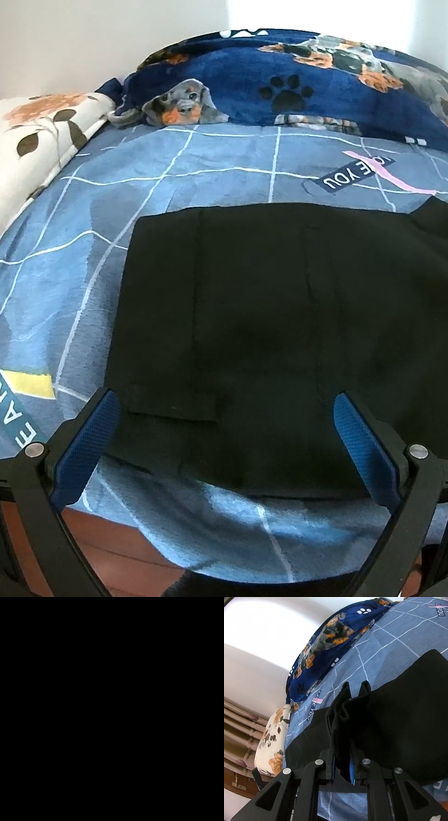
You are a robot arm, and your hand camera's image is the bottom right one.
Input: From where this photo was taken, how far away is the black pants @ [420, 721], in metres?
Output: 0.101 metres
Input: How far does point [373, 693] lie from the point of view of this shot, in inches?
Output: 7.2 inches
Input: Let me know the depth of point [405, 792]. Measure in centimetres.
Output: 3.9 centimetres
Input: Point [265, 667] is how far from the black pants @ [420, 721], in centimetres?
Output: 87.5 centimetres
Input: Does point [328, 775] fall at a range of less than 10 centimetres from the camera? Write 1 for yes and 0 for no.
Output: 1
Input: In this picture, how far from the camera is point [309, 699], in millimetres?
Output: 517 millimetres
